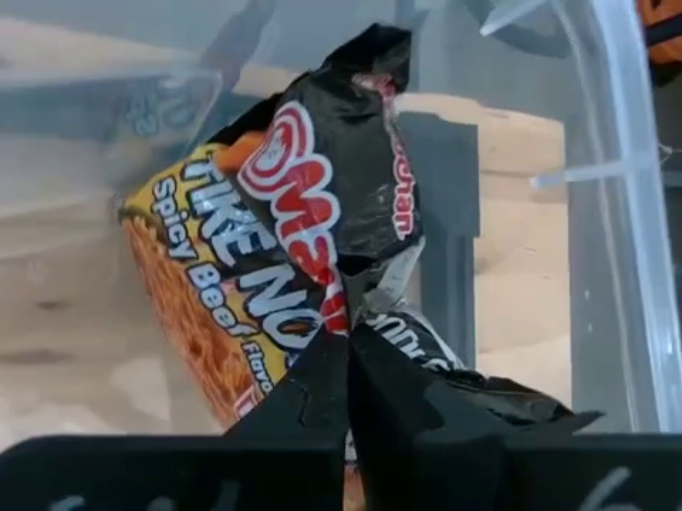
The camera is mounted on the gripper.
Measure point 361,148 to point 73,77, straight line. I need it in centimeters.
13.6 cm
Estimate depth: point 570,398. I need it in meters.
0.329 m
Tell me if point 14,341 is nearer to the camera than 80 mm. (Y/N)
N
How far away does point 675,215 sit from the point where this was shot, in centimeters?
205.8 cm
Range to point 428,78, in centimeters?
27.0 cm
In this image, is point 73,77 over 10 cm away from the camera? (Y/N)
Y
